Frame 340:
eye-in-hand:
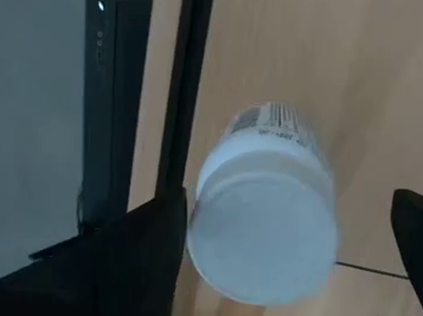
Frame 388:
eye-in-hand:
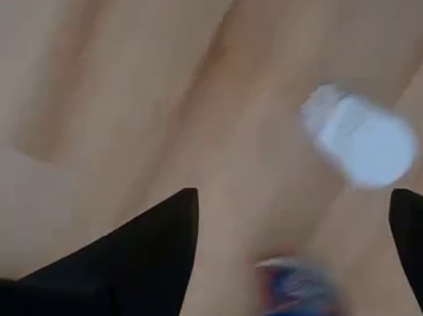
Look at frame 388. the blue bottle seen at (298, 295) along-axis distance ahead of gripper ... 11.9 centimeters
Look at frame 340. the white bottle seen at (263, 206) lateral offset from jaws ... 1.0 centimeters left
